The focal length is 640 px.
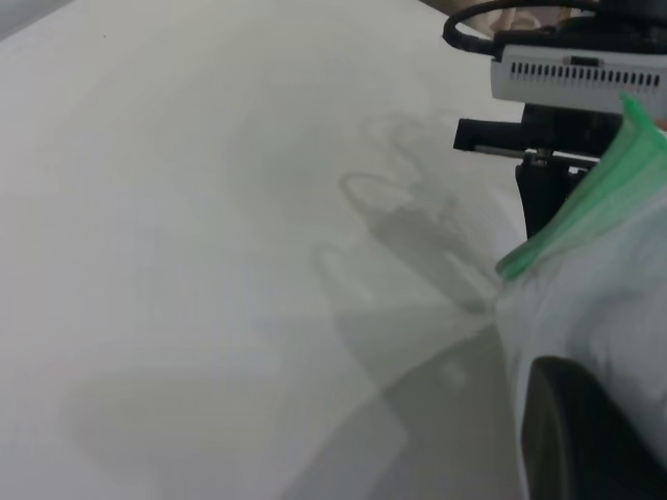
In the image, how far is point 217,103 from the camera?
0.430 m

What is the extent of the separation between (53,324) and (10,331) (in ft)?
0.052

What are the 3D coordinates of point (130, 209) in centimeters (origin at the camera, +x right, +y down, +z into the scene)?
(-10.7, -2.4, 32.8)

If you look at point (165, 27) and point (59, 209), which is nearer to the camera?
point (59, 209)

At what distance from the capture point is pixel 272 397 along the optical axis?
0.279 m

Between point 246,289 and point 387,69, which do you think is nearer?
point 246,289

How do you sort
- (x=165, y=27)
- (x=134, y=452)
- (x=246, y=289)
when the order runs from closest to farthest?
(x=134, y=452)
(x=246, y=289)
(x=165, y=27)

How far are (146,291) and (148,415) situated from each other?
0.065 m

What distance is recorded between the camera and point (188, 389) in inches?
10.47

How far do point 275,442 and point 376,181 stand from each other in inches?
8.82

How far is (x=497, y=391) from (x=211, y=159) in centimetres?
21.2

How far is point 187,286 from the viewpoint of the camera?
0.306 m

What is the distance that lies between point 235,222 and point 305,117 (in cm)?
14.3

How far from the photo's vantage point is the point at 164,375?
26.6cm

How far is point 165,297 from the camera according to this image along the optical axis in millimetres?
296

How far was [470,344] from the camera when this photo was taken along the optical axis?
1.169 feet

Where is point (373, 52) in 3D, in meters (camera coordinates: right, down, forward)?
(0.031, -0.191, 0.595)

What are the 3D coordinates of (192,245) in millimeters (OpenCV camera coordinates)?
(-76, -6, 327)

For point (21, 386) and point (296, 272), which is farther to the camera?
point (296, 272)

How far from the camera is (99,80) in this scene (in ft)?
1.302

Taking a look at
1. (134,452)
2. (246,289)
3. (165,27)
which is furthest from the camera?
(165,27)

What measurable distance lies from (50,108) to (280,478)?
24.4 cm

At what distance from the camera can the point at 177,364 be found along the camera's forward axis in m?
0.273
